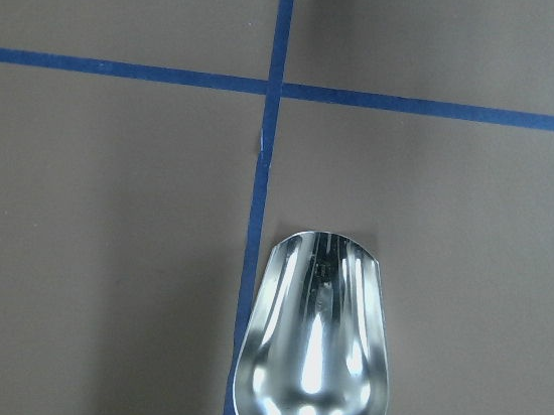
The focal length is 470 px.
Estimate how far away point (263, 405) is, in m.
0.313
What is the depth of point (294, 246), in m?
0.318
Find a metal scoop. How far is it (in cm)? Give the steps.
Location: (310, 380)
Edges: (242, 344), (385, 344)
Span in the image = 385 − 242 = 143 px
Actual span ≈ 9.6 cm
Distance from the camera = focal length × actual span ÷ span in the image = 470 × 9.6 ÷ 143 = 31.6 cm
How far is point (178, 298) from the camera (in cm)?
33.5
